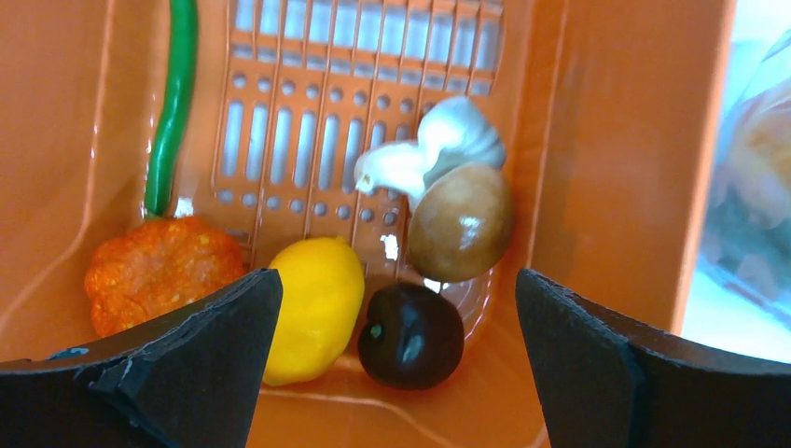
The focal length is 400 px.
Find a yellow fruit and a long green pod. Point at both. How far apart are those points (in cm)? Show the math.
Yellow fruit: pixel (317, 265), depth ≈ 22.2 cm
Long green pod: pixel (182, 56), depth ≈ 25.8 cm
Difference in the image plane ≈ 16.3 cm
Depth difference = 25.8 - 22.2 = 3.6 cm
Straight-line distance = sqrt(difference in the image plane^2 + depth difference^2) = sqrt(16.3^2 + 3.6^2) = 16.7 cm
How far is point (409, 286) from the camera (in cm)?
24.6
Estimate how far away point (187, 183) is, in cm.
26.6
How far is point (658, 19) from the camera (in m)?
0.16
